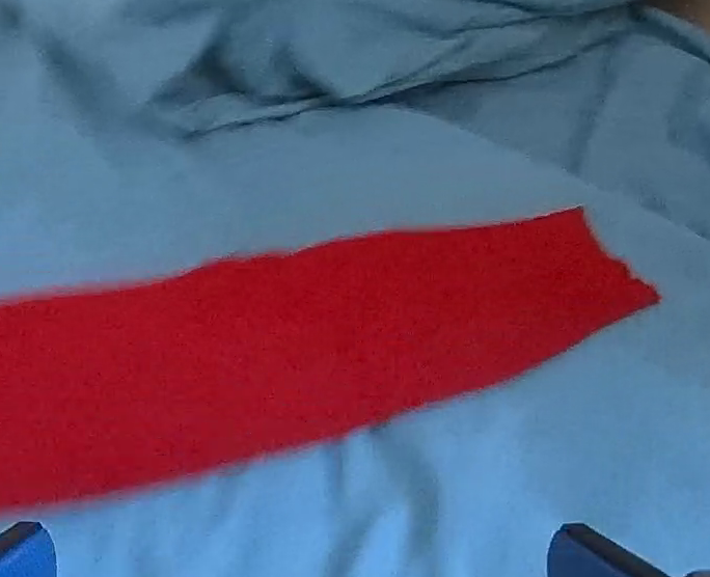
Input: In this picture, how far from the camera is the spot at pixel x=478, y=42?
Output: 52.5 cm from the camera.
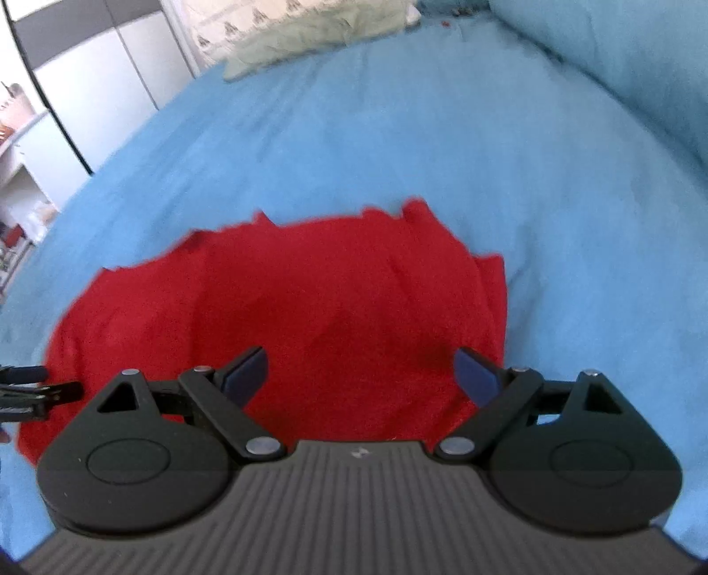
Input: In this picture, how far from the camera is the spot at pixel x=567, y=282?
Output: 19.0 cm from the camera.
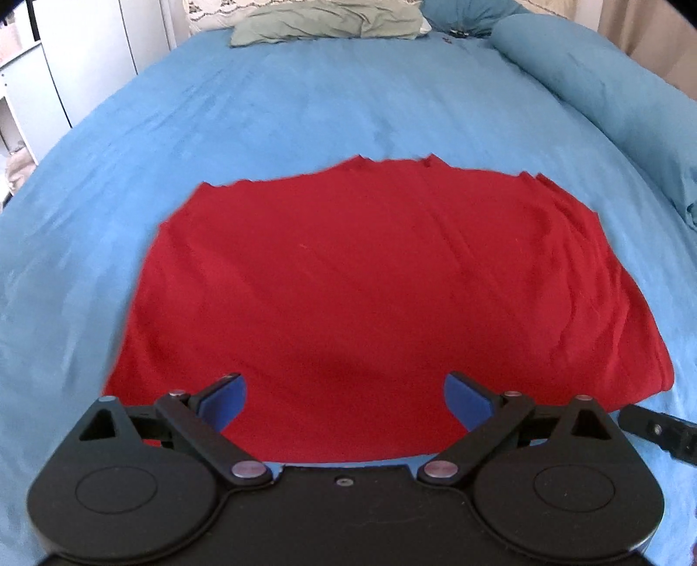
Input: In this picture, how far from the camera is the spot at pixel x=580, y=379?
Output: 17.8 cm from the camera.
